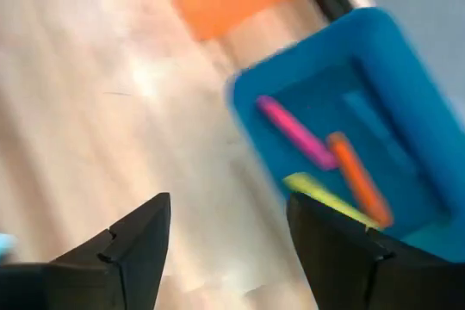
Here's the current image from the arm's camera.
Q: what's the side-to-side gap from the fingers to the bin at (303, 56)
Answer in inches.
A: 2.6 in right
Q: How far does the hand have to reach forward to get level with the bin at (303, 56) (inches)?
A: 5.2 in
Q: In the image seen by the wrist camera, must the arm shift upward or downward to aim at the bin at (303, 56)?
A: Up
